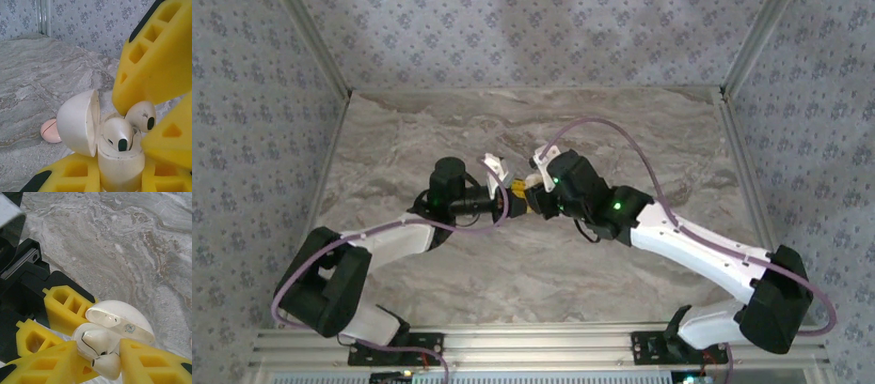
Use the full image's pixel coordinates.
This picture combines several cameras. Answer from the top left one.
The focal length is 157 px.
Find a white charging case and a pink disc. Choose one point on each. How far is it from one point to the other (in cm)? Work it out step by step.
White charging case: pixel (120, 160), depth ≈ 5.6 cm
Pink disc: pixel (50, 130), depth ≈ 28.0 cm
Difference in the image plane ≈ 12.5 cm
Depth difference = 28.0 − 5.6 = 22.4 cm
Distance = √(difference in the image plane² + depth difference²) = √(12.5² + 22.4²) = 25.7 cm
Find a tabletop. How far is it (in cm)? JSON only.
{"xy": [24, 72], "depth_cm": 42.8}
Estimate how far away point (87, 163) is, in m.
0.07
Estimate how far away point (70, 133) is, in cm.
6.2
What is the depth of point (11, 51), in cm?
49.3
